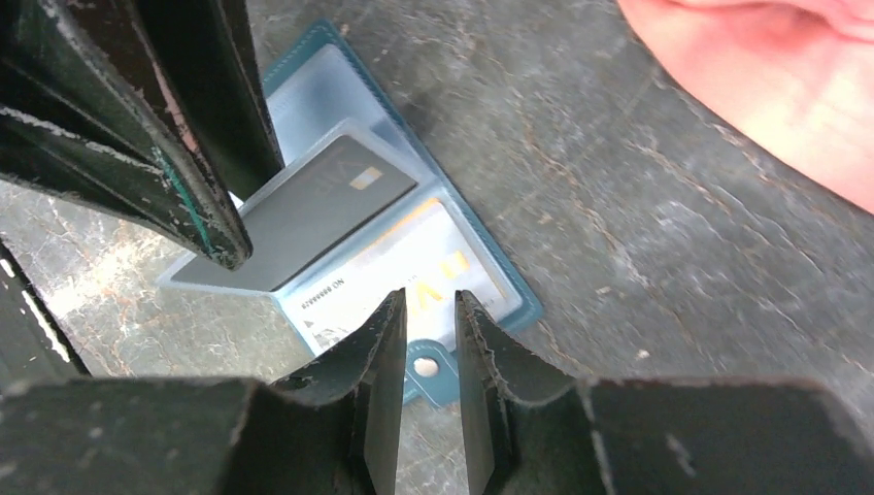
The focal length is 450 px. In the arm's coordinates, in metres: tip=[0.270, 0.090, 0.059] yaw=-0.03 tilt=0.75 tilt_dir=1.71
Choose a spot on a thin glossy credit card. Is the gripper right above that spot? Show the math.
Thin glossy credit card: at (419, 258)
Spot straight below the gripper: (447, 273)
Gap right in the image ≈ -0.012 m
Gap up in the image ≈ 0.007 m
Image right, in the arm's axes = (cos(yaw), sin(yaw)) = (cos(-0.03), sin(-0.03)) = (1.000, -0.030)
Image up, in the arm's axes = (-sin(yaw), cos(yaw)) = (0.030, 1.000)
Move = gap right × image right + gap up × image up = -0.012 × (1.000, -0.030) + 0.007 × (0.030, 1.000) = (-0.012, 0.007) m
New position = tip + move = (0.270, 0.090) + (-0.012, 0.007) = (0.258, 0.097) m
Length of the move = √((-0.012)² + 0.007²) = 0.014 m
Lined up (within 0.02 m)? 0.014 < 0.02, so yes
